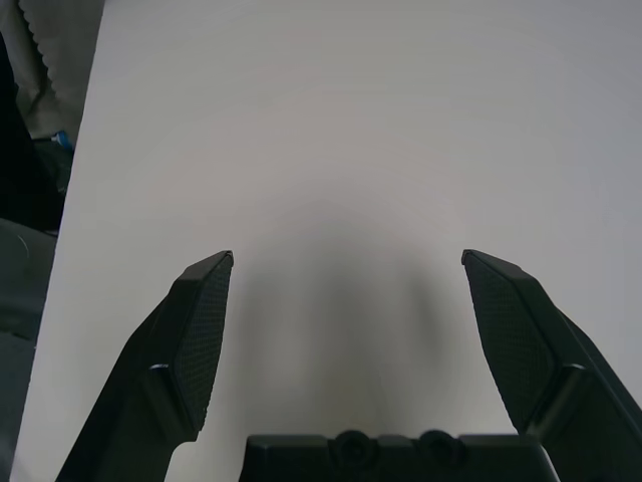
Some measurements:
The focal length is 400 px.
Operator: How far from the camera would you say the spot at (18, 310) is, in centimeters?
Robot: roughly 30.8 centimeters
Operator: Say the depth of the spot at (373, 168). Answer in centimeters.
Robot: roughly 23.4 centimeters
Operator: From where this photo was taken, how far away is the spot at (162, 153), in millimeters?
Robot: roughly 236 millimeters
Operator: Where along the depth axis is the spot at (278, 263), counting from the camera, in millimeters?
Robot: roughly 198 millimeters
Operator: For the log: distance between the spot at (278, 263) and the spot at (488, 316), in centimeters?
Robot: roughly 11.0 centimeters
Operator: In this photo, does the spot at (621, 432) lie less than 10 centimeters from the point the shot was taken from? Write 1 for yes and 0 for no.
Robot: 1
